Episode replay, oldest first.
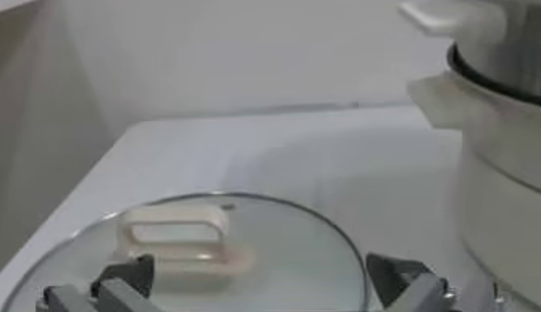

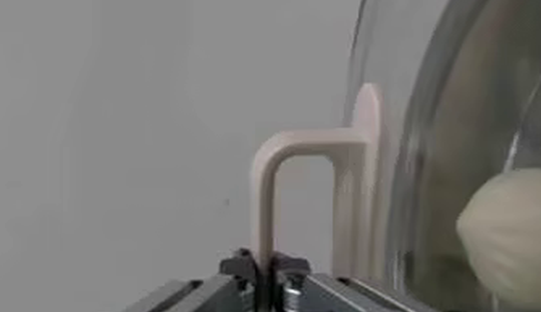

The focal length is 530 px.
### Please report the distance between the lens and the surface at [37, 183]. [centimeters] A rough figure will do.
52 cm

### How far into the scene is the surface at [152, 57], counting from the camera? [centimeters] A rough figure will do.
51 cm

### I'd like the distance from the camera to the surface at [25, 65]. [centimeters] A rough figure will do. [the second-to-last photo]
77 cm

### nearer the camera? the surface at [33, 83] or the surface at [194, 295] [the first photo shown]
the surface at [194, 295]

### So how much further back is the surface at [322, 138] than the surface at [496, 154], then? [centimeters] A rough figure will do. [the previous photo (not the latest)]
31 cm

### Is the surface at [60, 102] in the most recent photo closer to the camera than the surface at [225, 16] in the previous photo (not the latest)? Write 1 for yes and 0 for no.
1

